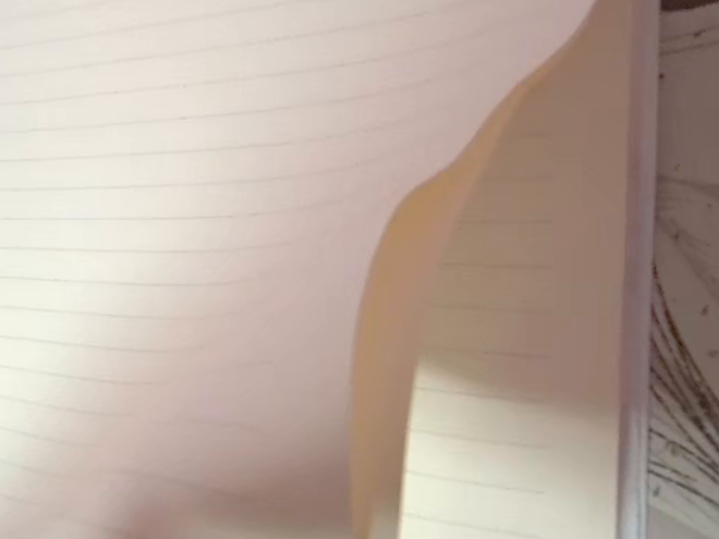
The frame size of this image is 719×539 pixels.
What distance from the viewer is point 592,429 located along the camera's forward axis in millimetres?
162

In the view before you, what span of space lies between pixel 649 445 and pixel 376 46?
9.3cm

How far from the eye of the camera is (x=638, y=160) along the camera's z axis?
16.3 centimetres

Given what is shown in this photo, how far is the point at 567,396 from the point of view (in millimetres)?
164

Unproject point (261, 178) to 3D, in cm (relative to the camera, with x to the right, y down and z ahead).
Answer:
(-2.4, -2.0, 17.5)

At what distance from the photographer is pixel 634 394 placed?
161 millimetres

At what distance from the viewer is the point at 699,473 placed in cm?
15.8

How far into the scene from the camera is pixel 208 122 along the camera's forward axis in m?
0.178

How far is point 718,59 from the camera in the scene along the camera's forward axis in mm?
161

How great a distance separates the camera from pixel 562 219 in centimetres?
16.6

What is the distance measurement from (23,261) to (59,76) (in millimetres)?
50

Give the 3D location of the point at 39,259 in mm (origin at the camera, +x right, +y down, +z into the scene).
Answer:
(-89, -3, 190)

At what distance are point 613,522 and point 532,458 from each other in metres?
0.017

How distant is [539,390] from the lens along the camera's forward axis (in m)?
0.165

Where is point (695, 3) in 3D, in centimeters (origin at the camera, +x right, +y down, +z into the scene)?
(6.0, -4.7, 16.2)
